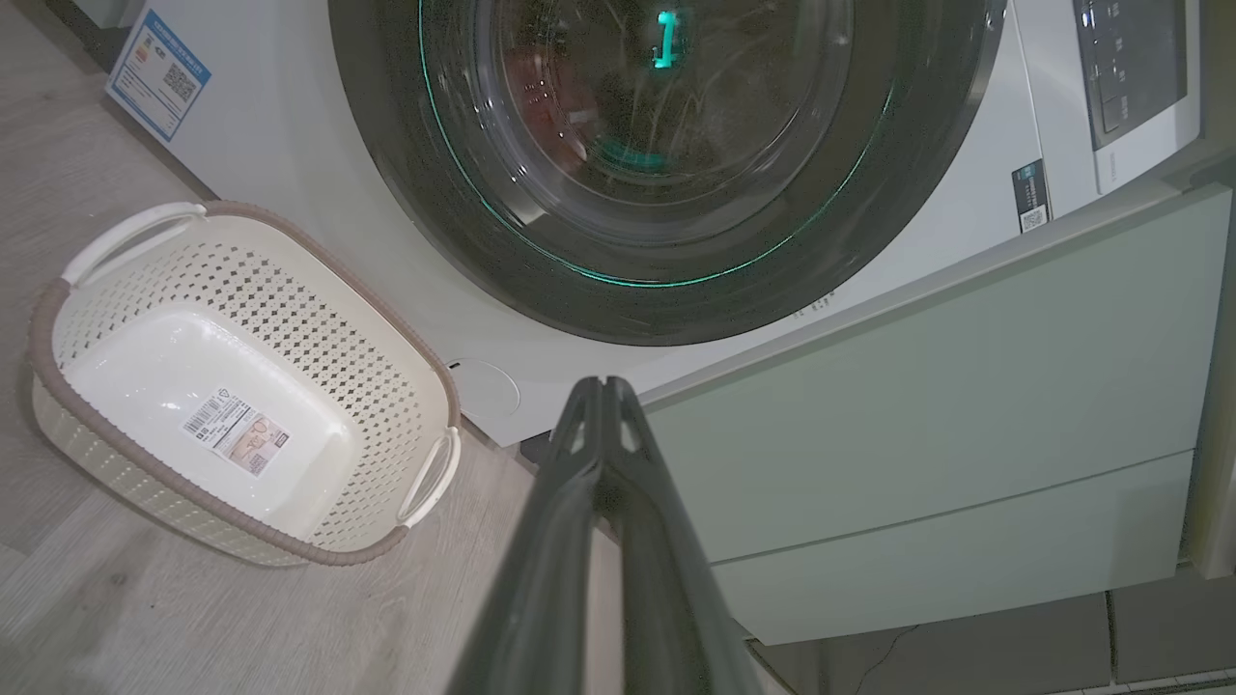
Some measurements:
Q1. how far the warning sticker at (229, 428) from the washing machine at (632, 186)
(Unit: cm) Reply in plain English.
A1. Straight-line distance, the warning sticker at (229, 428) to the washing machine at (632, 186): 45.5cm.

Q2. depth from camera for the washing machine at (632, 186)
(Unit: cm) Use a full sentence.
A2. From where the picture was taken, the washing machine at (632, 186) is about 45.5cm away.

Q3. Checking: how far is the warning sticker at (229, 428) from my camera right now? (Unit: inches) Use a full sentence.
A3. The range from the camera to the warning sticker at (229, 428) is 17.8in.

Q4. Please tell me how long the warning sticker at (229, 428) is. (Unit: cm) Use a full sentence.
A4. Lengthwise, the warning sticker at (229, 428) comes in at around 8.2cm.

